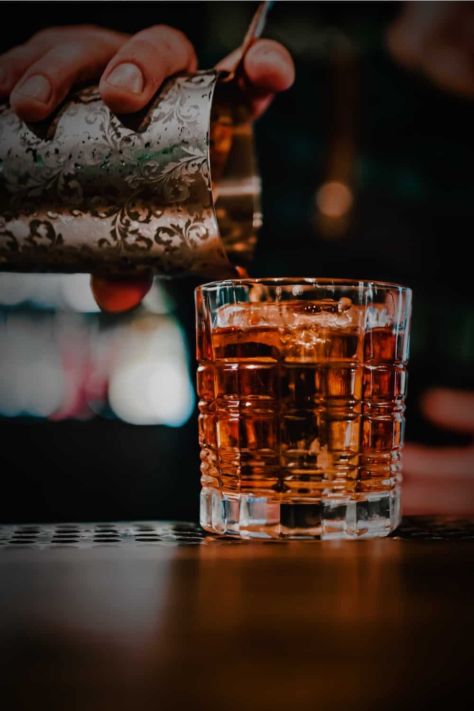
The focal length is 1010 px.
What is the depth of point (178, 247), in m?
0.439
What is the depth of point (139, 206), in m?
0.435
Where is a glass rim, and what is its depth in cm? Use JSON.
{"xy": [302, 281], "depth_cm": 38.0}
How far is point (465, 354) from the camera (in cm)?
50.7
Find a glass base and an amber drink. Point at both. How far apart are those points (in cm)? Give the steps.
Glass base: at (300, 515), depth ≈ 37.4 cm
Amber drink: at (300, 406), depth ≈ 37.7 cm
Difference in the image plane ≈ 4.0 cm
Depth difference = 37.7 - 37.4 = 0.3 cm
Straight-line distance = √(difference in the image plane² + depth difference²) = √(4.0² + 0.3²) = 4.0 cm
